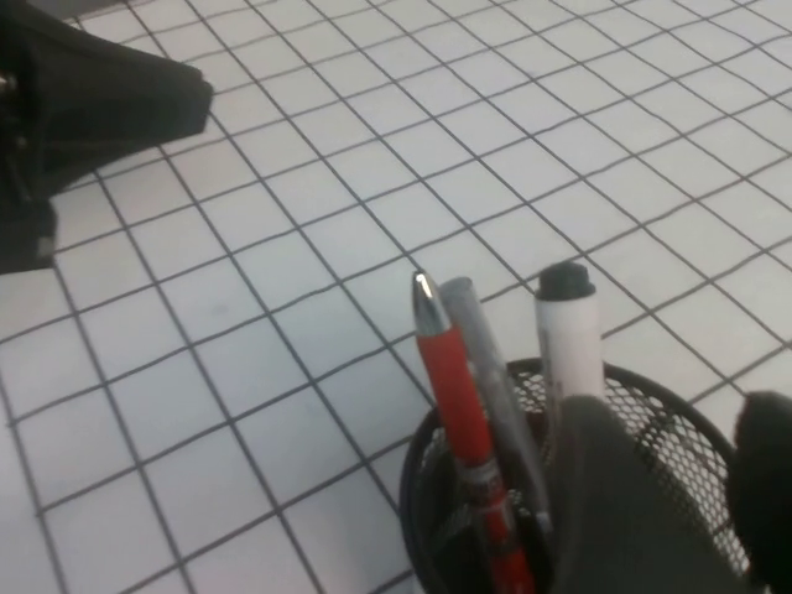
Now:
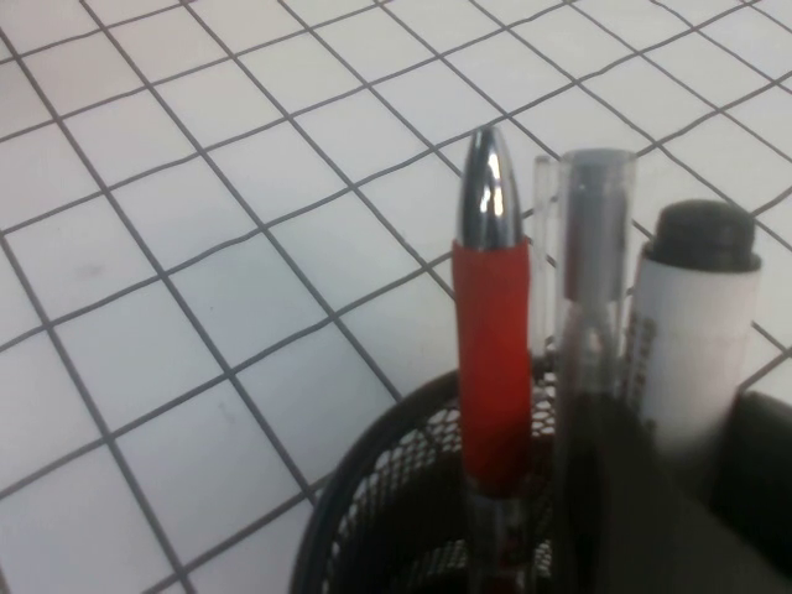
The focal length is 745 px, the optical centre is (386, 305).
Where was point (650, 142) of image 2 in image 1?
[636, 224]
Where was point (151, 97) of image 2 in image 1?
[262, 187]
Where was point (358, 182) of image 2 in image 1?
[410, 250]
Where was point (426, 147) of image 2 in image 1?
[462, 226]
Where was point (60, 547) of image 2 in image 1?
[198, 489]
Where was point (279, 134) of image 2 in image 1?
[353, 215]
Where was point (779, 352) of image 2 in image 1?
[720, 381]
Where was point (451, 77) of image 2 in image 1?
[485, 173]
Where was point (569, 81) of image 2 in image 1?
[577, 177]
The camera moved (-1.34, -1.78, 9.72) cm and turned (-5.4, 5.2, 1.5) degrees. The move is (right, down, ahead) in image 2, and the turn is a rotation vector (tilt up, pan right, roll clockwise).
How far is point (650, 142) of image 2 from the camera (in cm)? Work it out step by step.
Same point in image 1: (636, 224)
Lens distortion: small
Without the rotation = (636, 224) rotated by (5.4, -5.2, -1.5) degrees = (563, 149)
Disparity in x = 563 - 650 = -87 px
Pixels from centre = 563 - 386 = 177 px
Depth = (focal length * move right - pixels from centre * move ahead) / disparity = (745 * (-1.34) - 177 * 9.72) / (-87) = (-998.3 - 1720.44) / (-87) = -2718.74 / (-87) = 31.2 cm
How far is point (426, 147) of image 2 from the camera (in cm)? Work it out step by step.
Same point in image 1: (462, 226)
Lens distortion: small
Without the rotation = (462, 226) rotated by (5.4, -5.2, -1.5) degrees = (392, 154)
Disparity in x = 392 - 426 = -34 px
Pixels from centre = 392 - 386 = 6 px
Depth = (focal length * move right - pixels from centre * move ahead) / disparity = (745 * (-1.34) - 6 * 9.72) / (-34) = (-998.3 - 58.32) / (-34) = -1056.62 / (-34) = 31.1 cm
